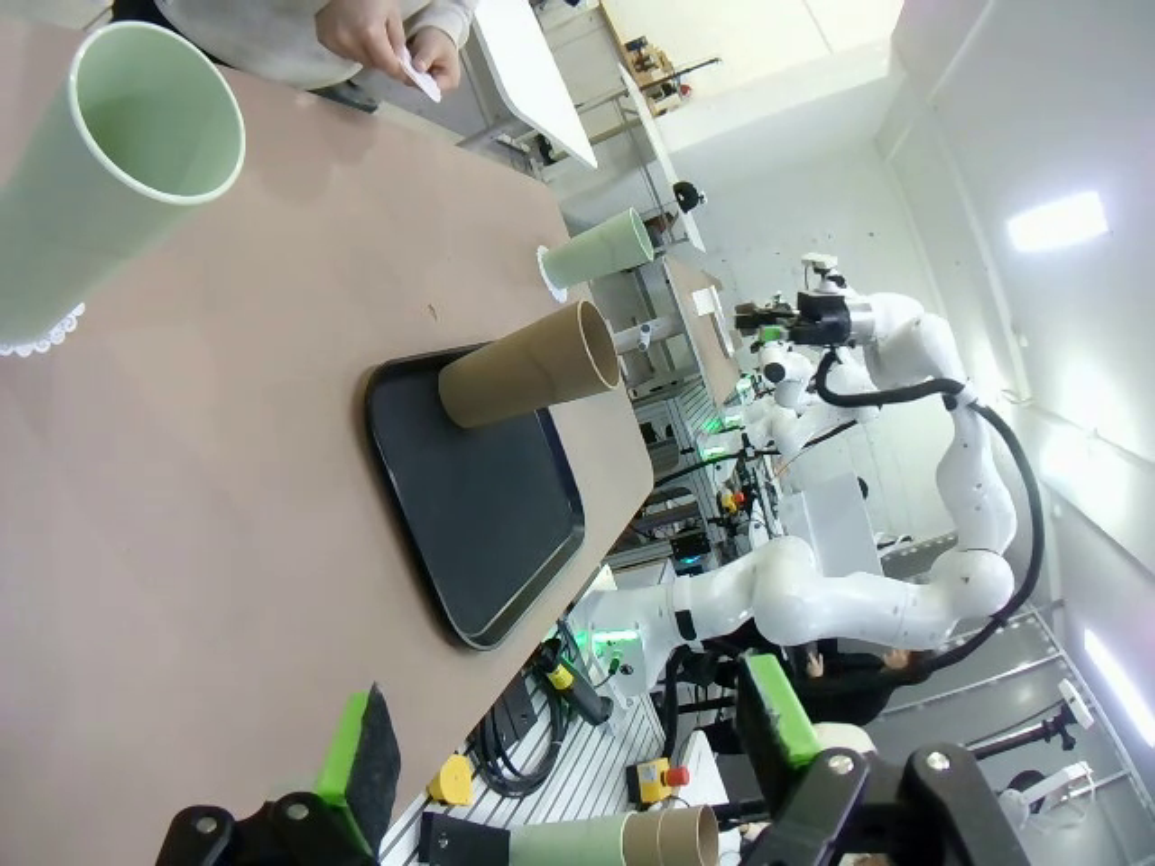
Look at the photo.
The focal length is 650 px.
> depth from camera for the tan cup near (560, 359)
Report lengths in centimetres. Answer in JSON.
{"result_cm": 54.9}
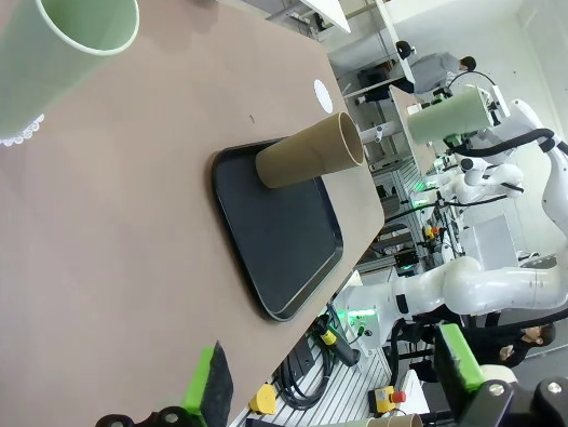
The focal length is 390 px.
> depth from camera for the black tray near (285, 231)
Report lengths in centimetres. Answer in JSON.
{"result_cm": 64.3}
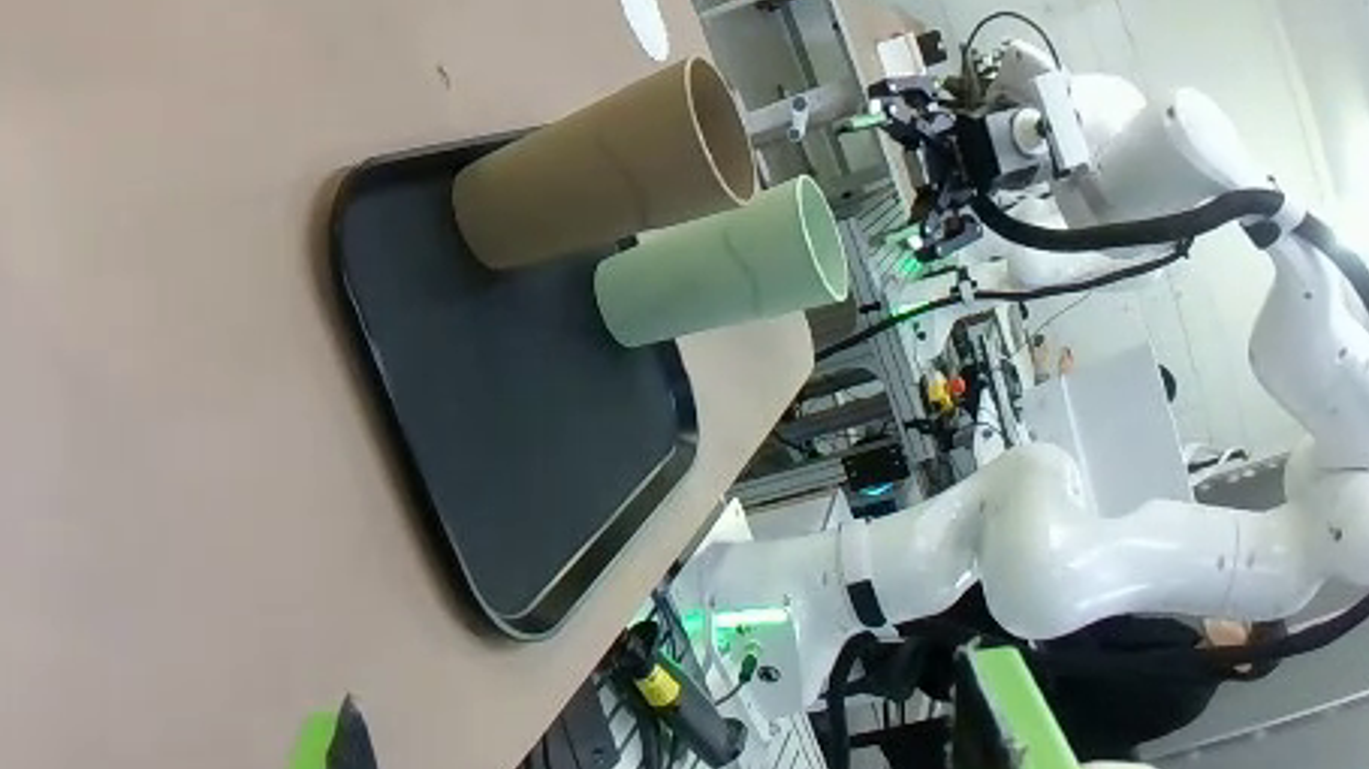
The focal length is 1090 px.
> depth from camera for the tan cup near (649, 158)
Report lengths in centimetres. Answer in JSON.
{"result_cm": 55.2}
